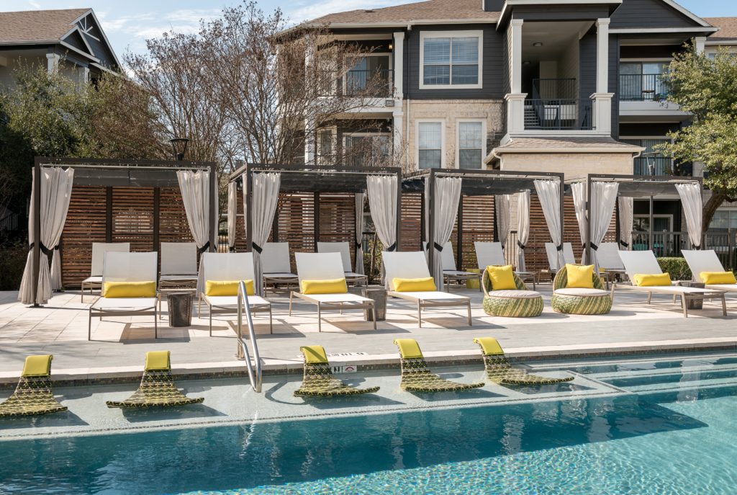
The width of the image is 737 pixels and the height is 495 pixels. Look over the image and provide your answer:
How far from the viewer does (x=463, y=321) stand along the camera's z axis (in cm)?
934

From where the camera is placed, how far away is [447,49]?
21.5 metres

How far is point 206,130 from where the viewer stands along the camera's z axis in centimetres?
1805

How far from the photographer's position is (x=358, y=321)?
929cm

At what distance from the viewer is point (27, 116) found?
731 inches

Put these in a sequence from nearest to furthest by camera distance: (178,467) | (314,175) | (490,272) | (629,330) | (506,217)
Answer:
(178,467) < (629,330) < (490,272) < (314,175) < (506,217)

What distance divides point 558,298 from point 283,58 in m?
9.50

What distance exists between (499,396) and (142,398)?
3.12 metres

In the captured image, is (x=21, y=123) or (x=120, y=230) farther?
(x=21, y=123)

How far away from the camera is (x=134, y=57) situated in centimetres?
1795

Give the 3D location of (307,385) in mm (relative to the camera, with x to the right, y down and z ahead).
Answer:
(-550, 1250, 5664)

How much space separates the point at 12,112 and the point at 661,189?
725 inches

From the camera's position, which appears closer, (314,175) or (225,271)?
(225,271)

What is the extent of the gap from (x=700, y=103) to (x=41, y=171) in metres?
19.7

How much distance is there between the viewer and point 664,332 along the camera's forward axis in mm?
8266

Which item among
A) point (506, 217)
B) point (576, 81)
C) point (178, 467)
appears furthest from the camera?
point (576, 81)

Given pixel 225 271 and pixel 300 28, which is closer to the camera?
pixel 225 271

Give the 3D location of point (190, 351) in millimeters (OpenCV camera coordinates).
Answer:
(-1935, 1126, 6805)

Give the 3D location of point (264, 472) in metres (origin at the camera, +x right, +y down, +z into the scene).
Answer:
(-0.69, 1.48, 4.14)

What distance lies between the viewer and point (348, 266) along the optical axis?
13.8 m

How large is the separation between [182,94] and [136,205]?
15.5 ft

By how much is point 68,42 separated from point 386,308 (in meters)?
19.0

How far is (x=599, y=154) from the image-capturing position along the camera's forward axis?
18.6 m
